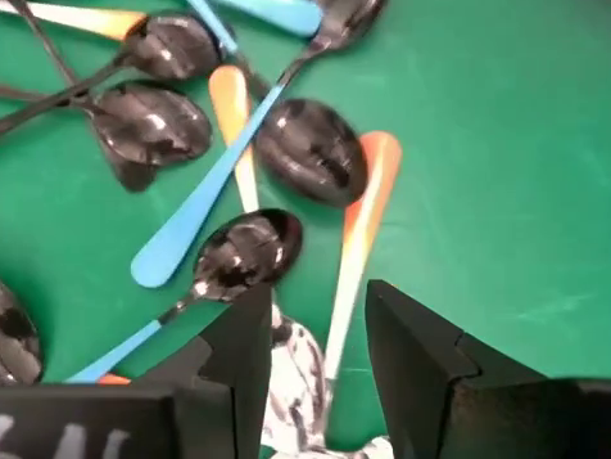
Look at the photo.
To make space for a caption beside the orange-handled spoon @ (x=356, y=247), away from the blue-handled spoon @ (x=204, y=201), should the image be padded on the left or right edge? right
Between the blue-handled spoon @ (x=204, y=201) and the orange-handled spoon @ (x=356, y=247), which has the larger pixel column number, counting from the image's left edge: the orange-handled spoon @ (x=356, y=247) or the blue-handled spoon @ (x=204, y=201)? the orange-handled spoon
